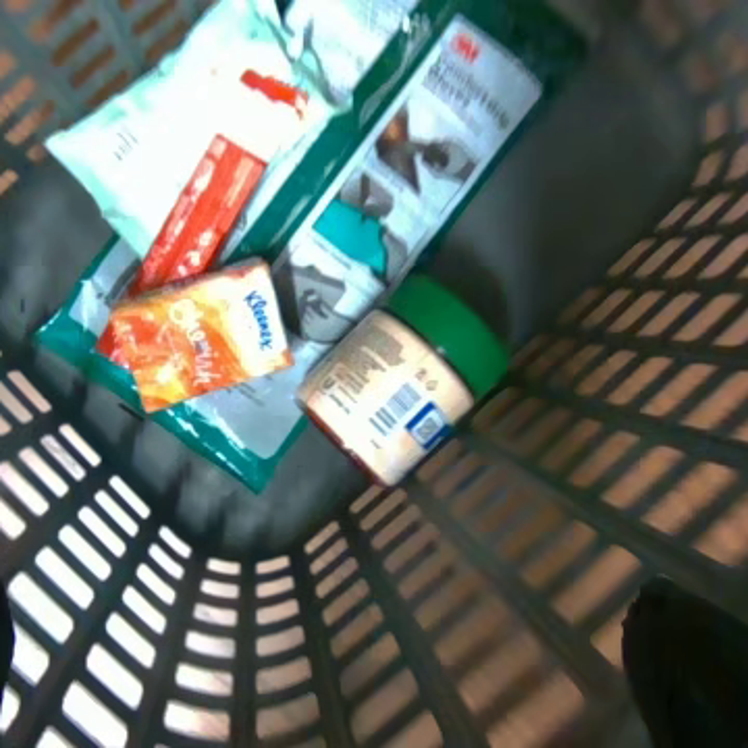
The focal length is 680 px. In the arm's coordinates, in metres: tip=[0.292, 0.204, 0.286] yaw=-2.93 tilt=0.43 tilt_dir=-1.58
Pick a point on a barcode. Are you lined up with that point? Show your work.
Barcode: pixel (393, 412)
Spot straight below the gripper: (259, 419)
Error right in the picture: about 0.056 m
Error up in the picture: about 0.009 m
Picture right, in the arm's axes = (cos(yaw), sin(yaw)) = (cos(-2.93), sin(-2.93)) = (-0.978, -0.210)
Picture up, in the arm's axes = (-sin(yaw), cos(yaw)) = (0.210, -0.978)
Move = error right * picture right + error up * picture up = 0.056 * (-0.978, -0.210) + 0.009 * (0.210, -0.978) = (-0.053, -0.021) m
New position = tip + move = (0.292, 0.204) + (-0.053, -0.021) = (0.239, 0.183) m
Length of the move = sqrt((-0.053)^2 + (-0.021)^2) = 0.057 m
Lined up (within 0.02 m)? 0.057 >= 0.02, so no
